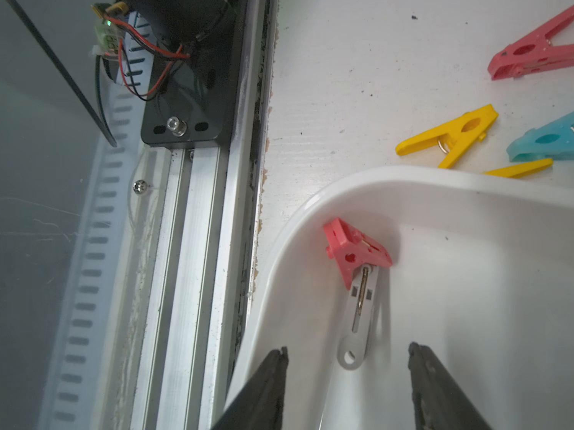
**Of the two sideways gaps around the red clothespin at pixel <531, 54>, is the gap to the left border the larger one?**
yes

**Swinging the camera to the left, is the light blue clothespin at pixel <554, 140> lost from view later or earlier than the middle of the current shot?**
earlier

